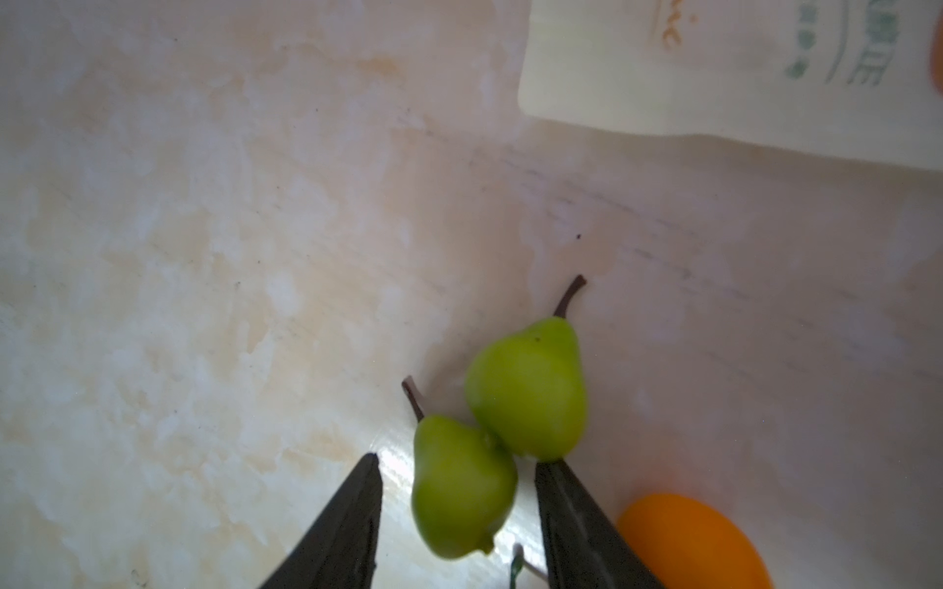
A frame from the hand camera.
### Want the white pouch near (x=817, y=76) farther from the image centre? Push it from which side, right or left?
left

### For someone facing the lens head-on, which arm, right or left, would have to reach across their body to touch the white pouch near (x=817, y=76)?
right

